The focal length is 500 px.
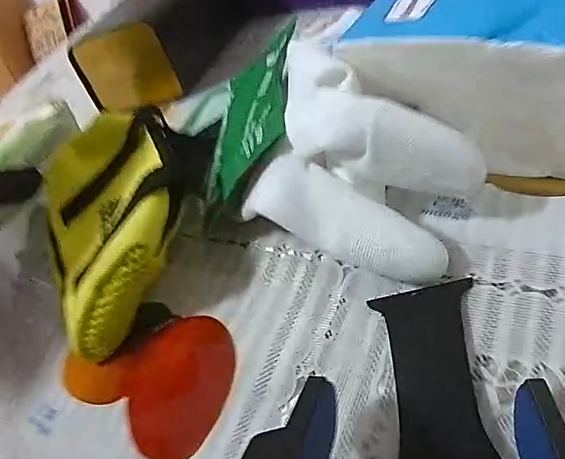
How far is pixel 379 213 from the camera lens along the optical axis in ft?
0.48

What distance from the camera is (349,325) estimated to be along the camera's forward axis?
0.15 metres

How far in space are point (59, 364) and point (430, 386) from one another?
0.15 meters

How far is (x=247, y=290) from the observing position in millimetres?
175

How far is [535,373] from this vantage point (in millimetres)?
115

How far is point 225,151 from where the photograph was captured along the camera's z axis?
18.7cm

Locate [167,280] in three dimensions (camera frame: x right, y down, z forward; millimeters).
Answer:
(-46, 19, 195)

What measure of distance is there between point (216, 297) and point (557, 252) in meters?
0.12

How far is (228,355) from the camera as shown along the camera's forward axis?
0.16m

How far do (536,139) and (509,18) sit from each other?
0.140 feet

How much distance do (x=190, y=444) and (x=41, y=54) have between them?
1.06 m

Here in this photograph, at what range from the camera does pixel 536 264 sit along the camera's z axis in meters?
0.14

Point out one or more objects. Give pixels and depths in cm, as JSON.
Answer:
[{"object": "black strap", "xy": [442, 426], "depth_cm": 11.5}]

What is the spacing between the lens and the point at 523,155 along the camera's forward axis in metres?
0.16

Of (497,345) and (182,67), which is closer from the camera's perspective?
(497,345)

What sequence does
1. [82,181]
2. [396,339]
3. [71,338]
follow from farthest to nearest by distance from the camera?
[82,181]
[71,338]
[396,339]

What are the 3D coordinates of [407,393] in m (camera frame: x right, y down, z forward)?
(0.032, 0.044, 0.126)

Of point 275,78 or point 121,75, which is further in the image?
point 121,75
